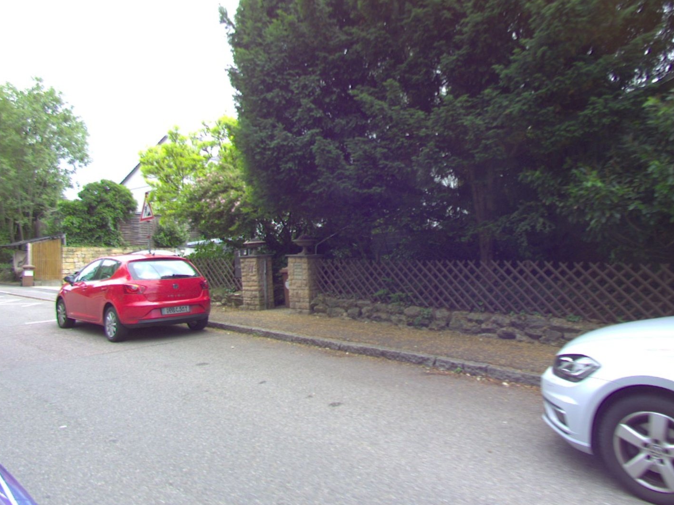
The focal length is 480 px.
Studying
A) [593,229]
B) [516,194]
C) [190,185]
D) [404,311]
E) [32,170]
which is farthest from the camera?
[32,170]

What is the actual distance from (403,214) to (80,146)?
85.0ft

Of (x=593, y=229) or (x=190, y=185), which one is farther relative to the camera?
(x=190, y=185)

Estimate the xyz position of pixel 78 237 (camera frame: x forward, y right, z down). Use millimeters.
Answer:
(24458, -12539, -740)

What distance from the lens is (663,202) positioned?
513 cm

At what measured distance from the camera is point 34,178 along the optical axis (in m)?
25.2

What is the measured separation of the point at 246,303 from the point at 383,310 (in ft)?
12.7

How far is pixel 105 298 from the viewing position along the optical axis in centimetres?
824

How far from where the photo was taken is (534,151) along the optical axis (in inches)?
246

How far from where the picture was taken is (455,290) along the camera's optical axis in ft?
24.2

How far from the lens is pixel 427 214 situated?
7999 mm

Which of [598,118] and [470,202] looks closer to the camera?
[598,118]

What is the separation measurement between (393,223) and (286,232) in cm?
754

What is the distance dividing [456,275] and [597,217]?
3.32 metres

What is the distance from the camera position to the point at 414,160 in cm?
711

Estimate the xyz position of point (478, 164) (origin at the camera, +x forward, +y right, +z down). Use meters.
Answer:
(7.49, 2.29, -1.38)

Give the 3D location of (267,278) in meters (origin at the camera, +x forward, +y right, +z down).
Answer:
(10.95, -1.54, 0.56)

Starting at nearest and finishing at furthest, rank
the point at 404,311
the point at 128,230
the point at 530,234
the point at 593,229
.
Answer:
1. the point at 593,229
2. the point at 530,234
3. the point at 404,311
4. the point at 128,230

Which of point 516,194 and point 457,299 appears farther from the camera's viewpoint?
point 457,299

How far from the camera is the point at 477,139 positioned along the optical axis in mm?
6161

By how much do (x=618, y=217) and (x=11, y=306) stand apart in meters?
15.7

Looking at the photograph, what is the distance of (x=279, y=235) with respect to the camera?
15328mm

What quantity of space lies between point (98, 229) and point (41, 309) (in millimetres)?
12591
